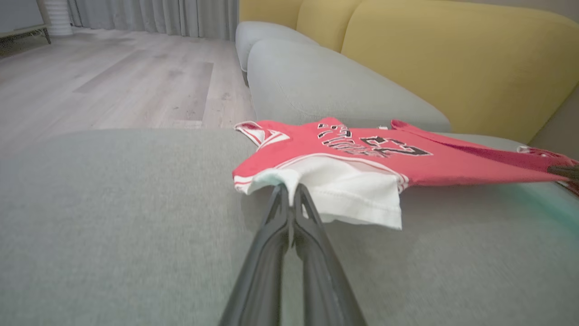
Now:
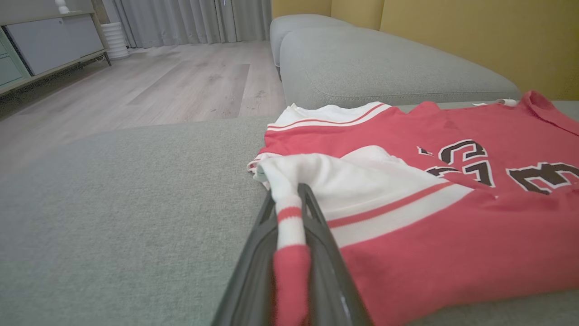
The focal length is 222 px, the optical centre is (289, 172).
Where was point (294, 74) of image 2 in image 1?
[267, 85]
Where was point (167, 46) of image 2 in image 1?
[119, 31]
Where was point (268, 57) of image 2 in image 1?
[232, 59]
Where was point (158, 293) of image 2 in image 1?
[213, 279]
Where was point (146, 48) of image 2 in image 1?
[94, 29]
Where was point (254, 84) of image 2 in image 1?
[219, 86]
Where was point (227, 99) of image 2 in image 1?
[191, 98]
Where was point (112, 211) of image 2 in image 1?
[143, 214]
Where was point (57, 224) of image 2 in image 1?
[86, 225]
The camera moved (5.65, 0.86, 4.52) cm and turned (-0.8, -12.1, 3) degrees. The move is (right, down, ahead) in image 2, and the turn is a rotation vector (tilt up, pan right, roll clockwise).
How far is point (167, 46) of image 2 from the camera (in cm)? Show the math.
In image 1: (119, 31)
Lens distortion: too large to triangulate
Depth ≈ 296.4 cm
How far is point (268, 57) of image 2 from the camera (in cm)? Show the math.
In image 1: (232, 59)
Lens distortion: small
Without the rotation = (232, 59) rotated by (0.8, 12.1, -3) degrees = (274, 61)
Disparity in x = 274 - 268 = 6 px, too small to triangulate
Depth ≈ 223.3 cm
